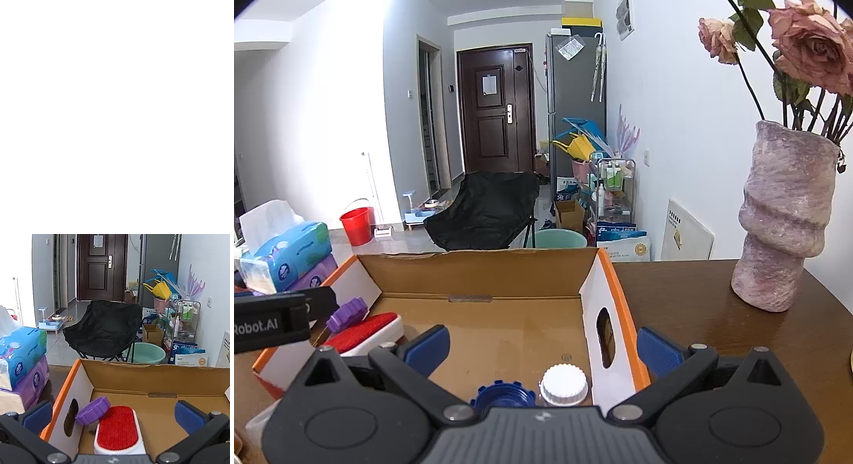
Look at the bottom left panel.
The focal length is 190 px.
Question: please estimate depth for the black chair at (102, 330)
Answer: Depth: 1.59 m.

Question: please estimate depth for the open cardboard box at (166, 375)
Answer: Depth: 0.34 m.

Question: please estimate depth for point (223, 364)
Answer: Depth: 1.23 m.

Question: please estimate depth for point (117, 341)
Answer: Depth: 1.45 m.

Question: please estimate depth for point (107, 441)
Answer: Depth: 0.19 m.

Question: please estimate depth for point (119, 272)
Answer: Depth: 4.23 m.

